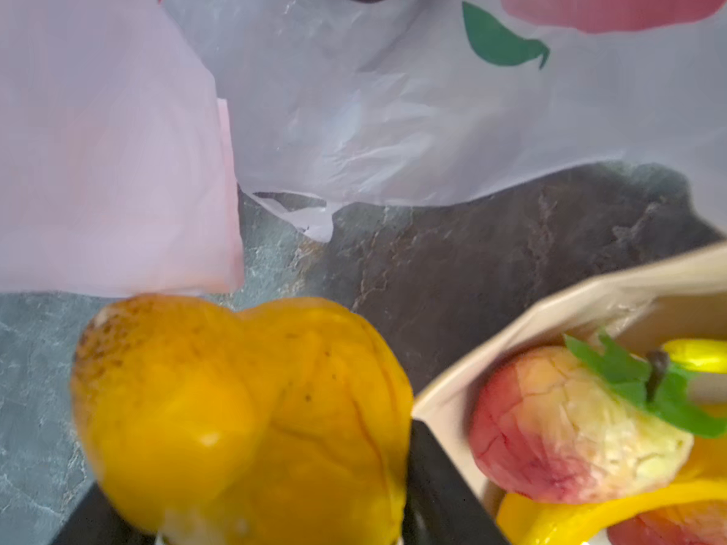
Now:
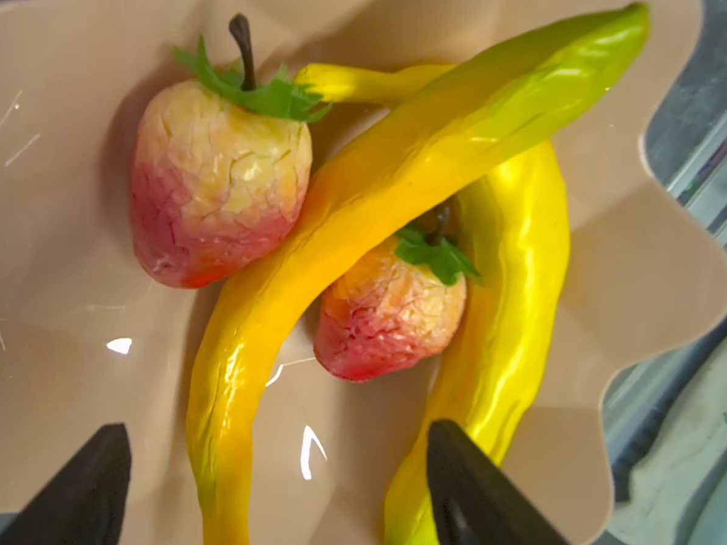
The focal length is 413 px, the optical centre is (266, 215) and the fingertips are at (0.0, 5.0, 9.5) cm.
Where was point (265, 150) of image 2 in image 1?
[664, 449]
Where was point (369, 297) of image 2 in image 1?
[713, 536]
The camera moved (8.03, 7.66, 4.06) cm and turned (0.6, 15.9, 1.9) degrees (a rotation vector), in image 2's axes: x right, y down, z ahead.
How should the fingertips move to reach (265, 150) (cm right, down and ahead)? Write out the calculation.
Match in image 1: (664, 449)
Lens distortion: small
Without the rotation = (664, 449) rotated by (-0.6, -15.9, -1.9) degrees = (493, 401)
Shift in y = 401 - 150 = 251 px
Pixels from centre = 401 - 215 = 186 px
Depth = (focal length × move down - pixels from centre × move ahead) / shift = (413 × 7.66 - 186 × 4.06) / 251 = (3163.58 - 755.16) / 251 = 2408.42 / 251 = 9.6 cm
Right of the camera = (x - centre x) × depth / focal length = (265 - 266) × 9.6 / 413 = 0.0 cm
Down from the camera = (y - centre y) × depth / focal length = (150 - 215) × 9.6 / 413 = -1.5 cm
Offset = (right, down, depth) - fingertips = (0.0, -1.5, 9.6) - (0.0, 5.0, 9.5) = (0.0, -6.5, 0.1) cm
Between the fingers? no
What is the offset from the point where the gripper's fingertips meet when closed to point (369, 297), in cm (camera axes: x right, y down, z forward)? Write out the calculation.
Match in image 1: (713, 536)
Lens distortion: small, but non-square pixels can throw off triangulation
Depth ≈ 14.0 cm
Right of the camera ≈ 3.5 cm
Down from the camera ≈ 2.6 cm
Offset = (right, down, depth) - fingertips = (3.5, 2.6, 14.0) - (0.0, 5.0, 9.5) = (3.5, -2.4, 4.5) cm
Between the fingers? no
